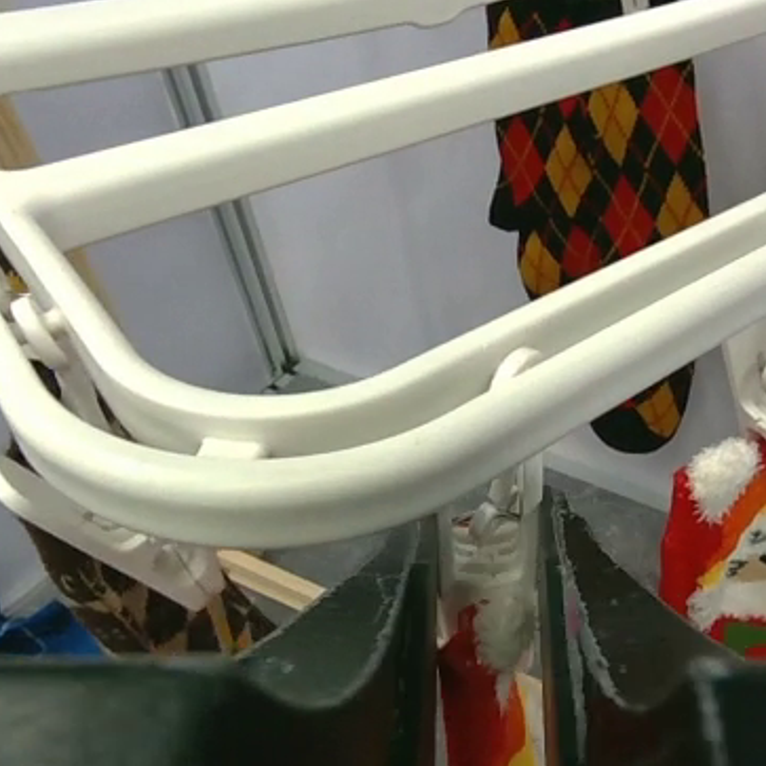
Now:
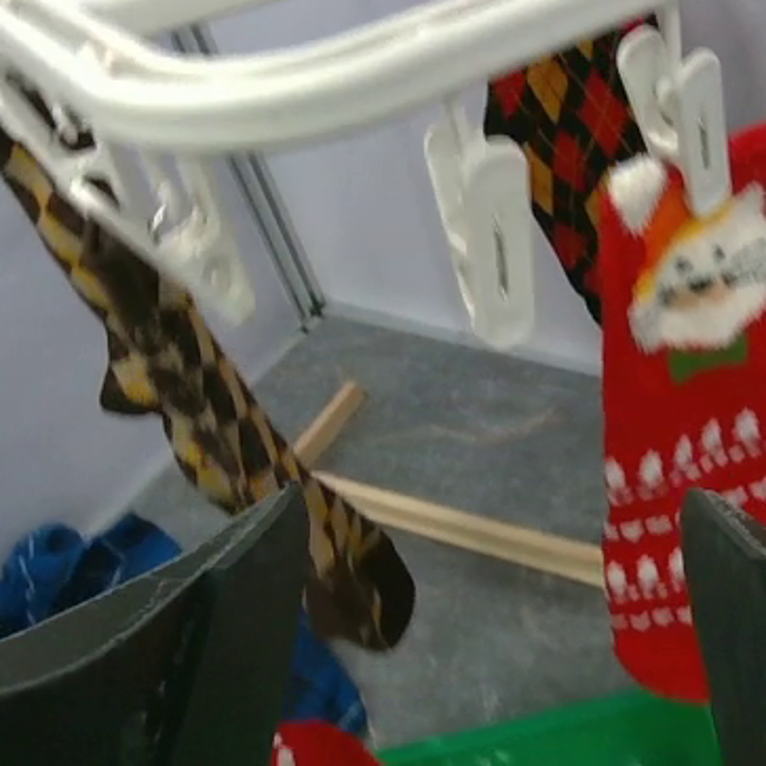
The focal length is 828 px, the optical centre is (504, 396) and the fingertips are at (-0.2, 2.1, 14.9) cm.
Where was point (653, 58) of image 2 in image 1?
[763, 330]
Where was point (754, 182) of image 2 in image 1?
out of view
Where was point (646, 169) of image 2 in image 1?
[736, 452]
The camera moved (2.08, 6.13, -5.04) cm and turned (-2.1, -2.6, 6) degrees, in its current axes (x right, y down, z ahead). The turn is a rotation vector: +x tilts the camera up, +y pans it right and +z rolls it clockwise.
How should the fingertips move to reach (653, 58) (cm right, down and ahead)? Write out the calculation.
Match in image 1: (763, 330)
Lens distortion: small
With the camera's turn undone = (763, 330) rotated by (2.1, 2.6, -6) degrees = (796, 269)
Disparity in y = 269 − 58 = 211 px
Pixels from centre = 269 − 396 = -127 px
Depth = (focal length × move down − pixels from centre × move ahead) ÷ disparity = (828 × 6.13 − (-127) × (-5.04)) ÷ 211 = (5075.64 − 640.08) ÷ 211 = 4435.56 ÷ 211 = 21.0 cm
Right of the camera = (x − centre x) × depth ÷ focal length = (653 − 504) × 21.0 ÷ 828 = 3.8 cm
Down from the camera = (y − centre y) × depth ÷ focal length = (58 − 396) × 21.0 ÷ 828 = -8.6 cm
From the fingertips = (right, down, depth) − fingertips = (3.8, -8.6, 21.0) − (-0.2, 2.1, 14.9) = (4.0, -10.7, 6.1) cm
Between the fingers? no
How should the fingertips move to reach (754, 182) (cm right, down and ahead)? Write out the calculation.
Match in image 1: out of view, so can't triangulate
Depth ≈ 24.7 cm
Right of the camera = (x − centre x) × depth ÷ focal length = (754 − 504) × 24.7 ÷ 828 = 7.5 cm
Down from the camera = (y − centre y) × depth ÷ focal length = (182 − 396) × 24.7 ÷ 828 = -6.4 cm
From the fingertips = (right, down, depth) − fingertips = (7.5, -6.4, 24.7) − (-0.2, 2.1, 14.9) = (7.7, -8.5, 9.8) cm
Between the fingers? no
